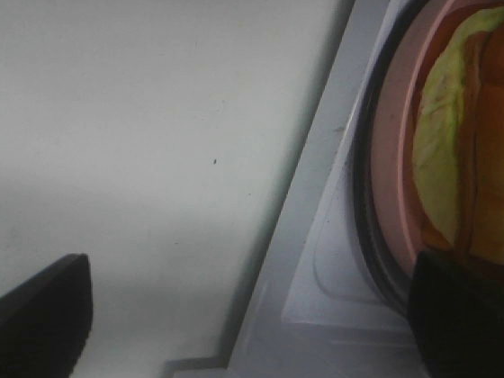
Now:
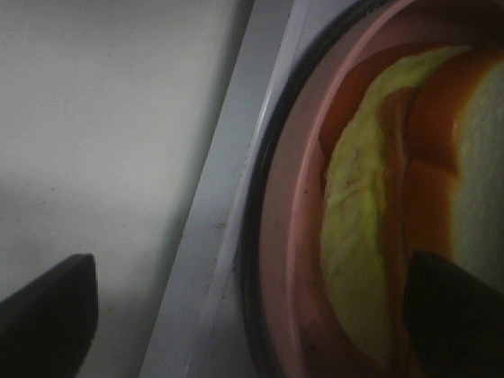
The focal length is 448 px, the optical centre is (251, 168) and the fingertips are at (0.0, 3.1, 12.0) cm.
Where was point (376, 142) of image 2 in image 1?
[459, 70]
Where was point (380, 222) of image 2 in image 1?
[457, 131]
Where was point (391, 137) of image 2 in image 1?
[470, 66]
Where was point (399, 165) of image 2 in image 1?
[475, 87]
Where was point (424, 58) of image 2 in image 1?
[496, 11]
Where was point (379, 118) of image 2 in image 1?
[462, 53]
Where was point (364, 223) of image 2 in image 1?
[446, 131]
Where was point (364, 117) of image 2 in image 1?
[452, 51]
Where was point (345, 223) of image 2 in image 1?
[432, 129]
